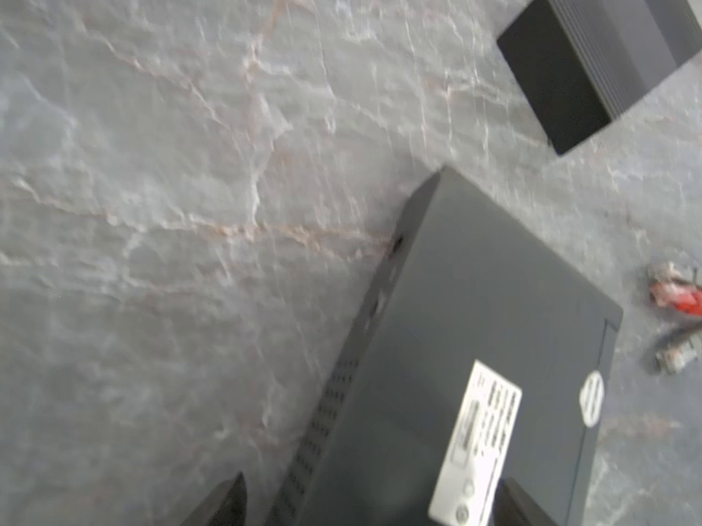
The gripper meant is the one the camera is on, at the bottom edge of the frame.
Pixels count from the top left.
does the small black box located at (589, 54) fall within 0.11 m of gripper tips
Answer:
No.
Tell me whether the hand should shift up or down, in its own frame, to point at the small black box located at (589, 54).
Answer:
Up.
